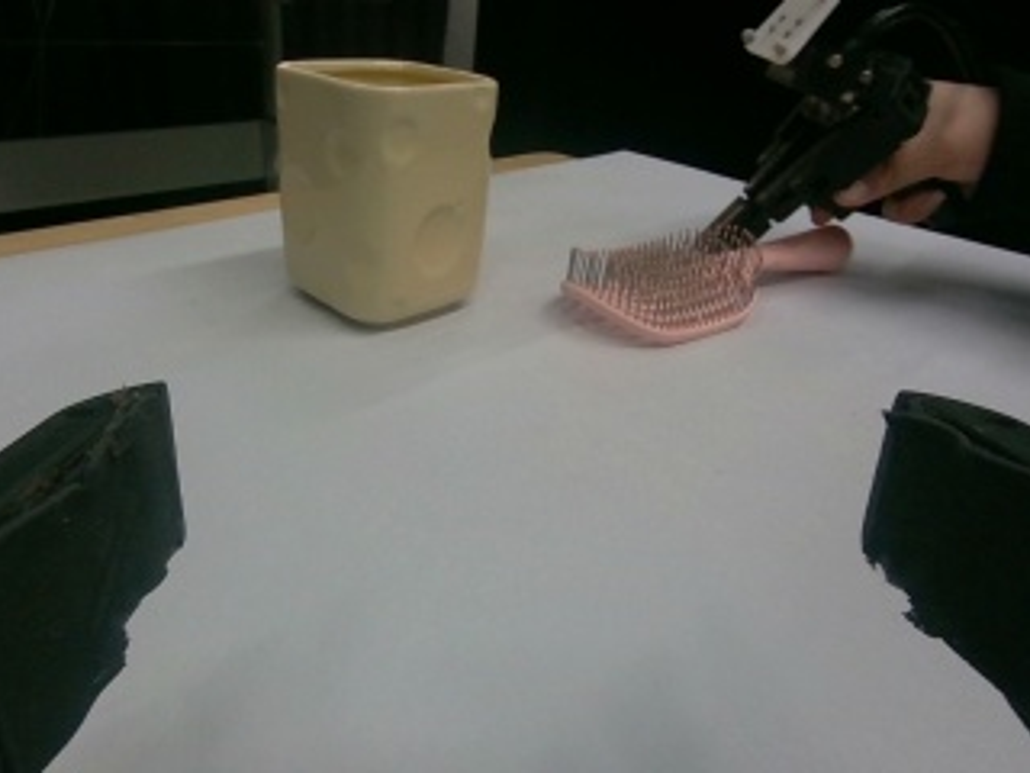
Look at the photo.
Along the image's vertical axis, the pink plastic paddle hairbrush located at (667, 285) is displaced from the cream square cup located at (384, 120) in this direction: down.
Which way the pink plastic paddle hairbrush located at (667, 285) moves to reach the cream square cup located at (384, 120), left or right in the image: left.
